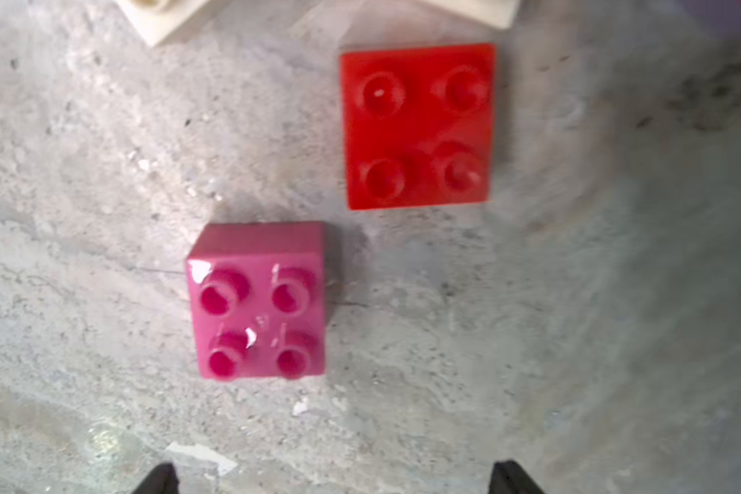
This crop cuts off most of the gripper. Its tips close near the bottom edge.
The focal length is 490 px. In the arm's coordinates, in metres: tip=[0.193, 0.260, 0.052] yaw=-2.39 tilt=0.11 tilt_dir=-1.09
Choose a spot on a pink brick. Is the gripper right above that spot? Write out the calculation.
Pink brick: at (258, 301)
Where the gripper would land: (324, 336)
Error right in the image ~ -0.016 m
Error up in the image ~ 0.022 m
Image right, in the arm's axes = (cos(yaw), sin(yaw)) = (cos(-2.39), sin(-2.39)) = (-0.731, -0.683)
Image up, in the arm's axes = (-sin(yaw), cos(yaw)) = (0.683, -0.731)
Move = error right * image right + error up * image up = -0.016 * (-0.731, -0.683) + 0.022 * (0.683, -0.731) = (0.027, -0.005) m
New position = tip + move = (0.193, 0.260) + (0.027, -0.005) = (0.220, 0.255) m
Distance to move = sqrt(0.027**2 + (-0.005)**2) = 0.027 m
Lined up (within 0.02 m)? 0.027 >= 0.02, so no
